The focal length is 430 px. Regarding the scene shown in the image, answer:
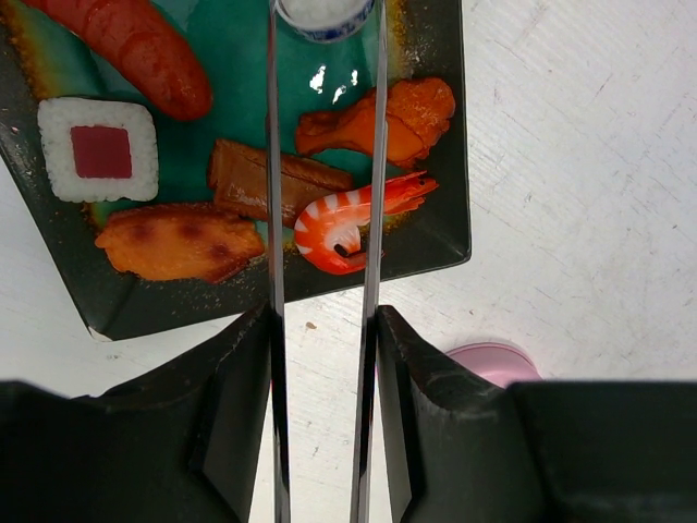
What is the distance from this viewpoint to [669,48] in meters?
0.231

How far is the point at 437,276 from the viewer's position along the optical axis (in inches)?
10.55

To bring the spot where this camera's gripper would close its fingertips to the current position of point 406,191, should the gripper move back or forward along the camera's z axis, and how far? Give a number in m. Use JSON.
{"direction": "forward", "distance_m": 0.058}

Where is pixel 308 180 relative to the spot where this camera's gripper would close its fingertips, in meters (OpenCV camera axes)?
(-0.010, -0.058, 0.057)

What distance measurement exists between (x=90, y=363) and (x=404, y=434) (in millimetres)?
235

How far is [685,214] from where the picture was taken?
278 mm

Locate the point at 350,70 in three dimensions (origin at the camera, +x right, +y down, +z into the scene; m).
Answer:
(0.005, -0.092, 0.201)

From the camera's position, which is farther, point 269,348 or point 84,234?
point 84,234

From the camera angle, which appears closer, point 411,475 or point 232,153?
point 411,475

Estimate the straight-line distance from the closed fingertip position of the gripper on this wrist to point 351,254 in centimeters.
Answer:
7.9

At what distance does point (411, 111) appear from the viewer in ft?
0.595

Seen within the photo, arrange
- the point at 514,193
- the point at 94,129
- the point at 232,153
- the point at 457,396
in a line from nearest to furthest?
the point at 457,396, the point at 94,129, the point at 232,153, the point at 514,193

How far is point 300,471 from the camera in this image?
32.0 cm

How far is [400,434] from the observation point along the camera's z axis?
3.79 inches

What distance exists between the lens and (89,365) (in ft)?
0.840

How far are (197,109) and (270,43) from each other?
4.4 cm

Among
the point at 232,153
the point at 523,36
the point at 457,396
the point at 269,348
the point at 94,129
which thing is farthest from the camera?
the point at 523,36

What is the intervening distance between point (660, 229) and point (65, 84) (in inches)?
13.71

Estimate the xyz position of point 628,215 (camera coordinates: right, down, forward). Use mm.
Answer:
(185, -32, 272)

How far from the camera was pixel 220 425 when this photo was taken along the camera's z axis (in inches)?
3.53

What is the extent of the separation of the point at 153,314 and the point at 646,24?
0.990 ft

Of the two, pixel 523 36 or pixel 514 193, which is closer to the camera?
pixel 523 36

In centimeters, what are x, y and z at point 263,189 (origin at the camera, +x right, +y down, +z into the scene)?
(-3.6, -3.6, 19.9)

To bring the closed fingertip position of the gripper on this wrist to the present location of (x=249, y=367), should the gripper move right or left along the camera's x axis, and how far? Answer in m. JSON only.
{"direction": "left", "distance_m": 0.019}

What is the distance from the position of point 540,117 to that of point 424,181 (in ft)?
0.277

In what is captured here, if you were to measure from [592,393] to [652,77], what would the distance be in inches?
11.05

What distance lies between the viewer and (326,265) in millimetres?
221
